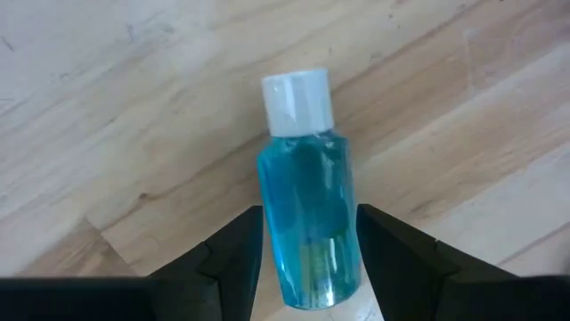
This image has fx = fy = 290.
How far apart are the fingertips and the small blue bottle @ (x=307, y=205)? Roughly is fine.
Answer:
approx 1 centimeter
